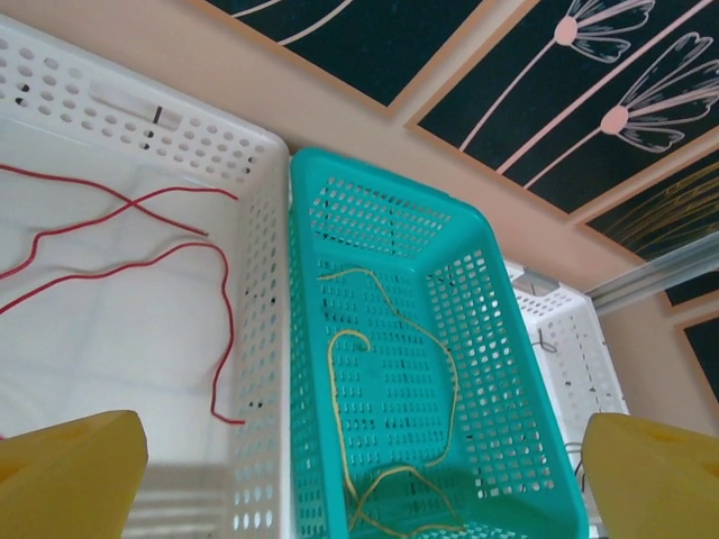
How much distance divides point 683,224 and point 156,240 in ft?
2.500

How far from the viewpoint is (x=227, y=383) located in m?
0.356

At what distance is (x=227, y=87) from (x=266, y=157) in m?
0.109

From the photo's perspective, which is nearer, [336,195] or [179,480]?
[179,480]

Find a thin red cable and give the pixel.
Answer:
(231, 323)

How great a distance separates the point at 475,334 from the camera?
0.484 metres

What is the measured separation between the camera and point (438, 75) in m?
0.459

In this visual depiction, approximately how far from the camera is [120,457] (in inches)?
3.37

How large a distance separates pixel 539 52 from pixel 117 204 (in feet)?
1.387

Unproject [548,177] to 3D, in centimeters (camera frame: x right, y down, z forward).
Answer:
(25.8, -12.7, 59.7)

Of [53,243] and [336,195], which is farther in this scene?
[336,195]

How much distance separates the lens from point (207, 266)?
15.50 inches

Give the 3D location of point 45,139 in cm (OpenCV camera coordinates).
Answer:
(-25.3, -10.7, 35.6)

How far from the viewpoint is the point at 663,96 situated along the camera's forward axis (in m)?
0.491

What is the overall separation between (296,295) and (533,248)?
538 millimetres

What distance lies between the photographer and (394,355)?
0.476m

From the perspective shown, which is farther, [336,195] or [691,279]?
[691,279]

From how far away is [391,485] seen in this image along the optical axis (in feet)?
1.311
